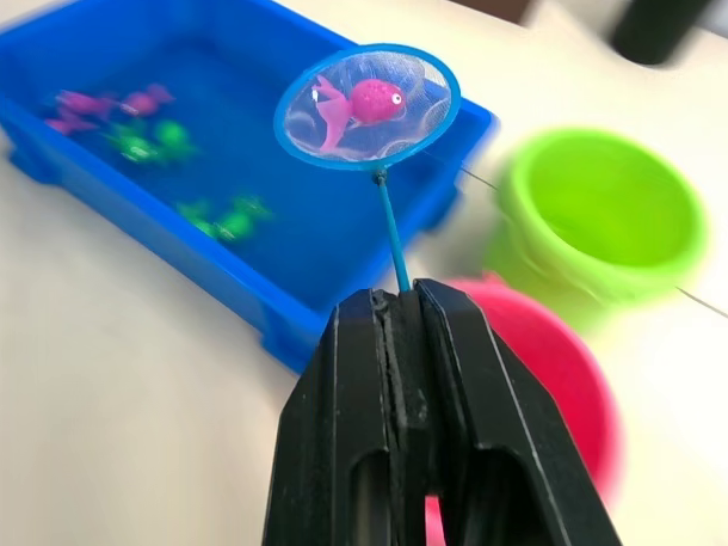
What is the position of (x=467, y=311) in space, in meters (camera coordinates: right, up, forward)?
(0.016, -0.006, 0.074)

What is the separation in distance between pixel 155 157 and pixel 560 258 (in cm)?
27.1

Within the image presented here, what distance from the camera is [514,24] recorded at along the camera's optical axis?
1.692 ft

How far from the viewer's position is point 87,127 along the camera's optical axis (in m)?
0.33

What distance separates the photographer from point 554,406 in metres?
0.06

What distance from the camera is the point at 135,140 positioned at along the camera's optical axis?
0.32 metres

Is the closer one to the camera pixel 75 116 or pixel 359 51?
pixel 359 51

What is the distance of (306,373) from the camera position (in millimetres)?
68

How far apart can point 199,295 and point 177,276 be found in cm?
2.1

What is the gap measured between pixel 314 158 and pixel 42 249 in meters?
0.22

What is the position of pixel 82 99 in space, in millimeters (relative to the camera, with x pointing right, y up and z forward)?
(-201, 123, 329)

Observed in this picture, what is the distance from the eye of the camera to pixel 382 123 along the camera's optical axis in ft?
0.62

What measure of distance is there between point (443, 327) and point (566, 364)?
0.553 ft

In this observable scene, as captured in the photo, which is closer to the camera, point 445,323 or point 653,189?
point 445,323

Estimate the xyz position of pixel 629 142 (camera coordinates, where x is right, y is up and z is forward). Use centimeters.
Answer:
(16.0, 7.8, 27.7)

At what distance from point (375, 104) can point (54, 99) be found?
0.862ft

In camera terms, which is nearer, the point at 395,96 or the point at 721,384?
the point at 395,96

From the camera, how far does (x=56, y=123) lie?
321 millimetres

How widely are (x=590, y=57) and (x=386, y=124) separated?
0.42m

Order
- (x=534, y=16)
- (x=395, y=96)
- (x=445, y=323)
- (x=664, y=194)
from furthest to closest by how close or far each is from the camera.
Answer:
(x=534, y=16) > (x=664, y=194) > (x=395, y=96) > (x=445, y=323)

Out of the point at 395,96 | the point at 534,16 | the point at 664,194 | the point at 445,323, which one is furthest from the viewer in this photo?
the point at 534,16

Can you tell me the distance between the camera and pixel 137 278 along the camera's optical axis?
29.5 cm

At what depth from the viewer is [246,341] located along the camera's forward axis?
0.28 metres
